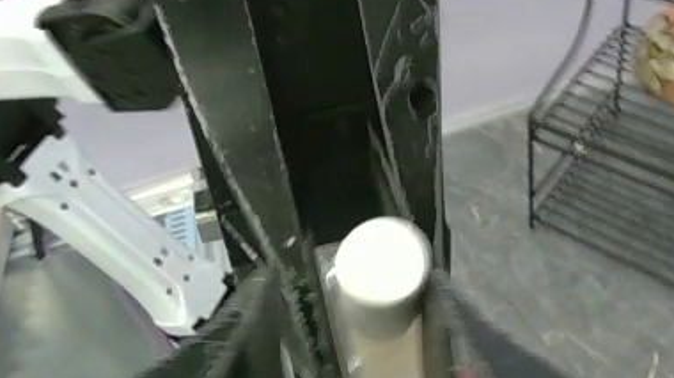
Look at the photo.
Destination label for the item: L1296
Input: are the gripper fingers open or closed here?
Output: The dark, blurry fingers at the bottom edge look open, with the white-topped cylinder showing between them.
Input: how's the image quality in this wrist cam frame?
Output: It's soft and blurry overall, with the top of the white cylinder blown out.
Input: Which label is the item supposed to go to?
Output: It should go to L1296.
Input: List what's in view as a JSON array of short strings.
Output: ["white-topped cylinder", "black scuffed metal frame", "white robot arm parts", "black wire rack", "grey floor", "pale wall", "dark blurry gripper fingers"]
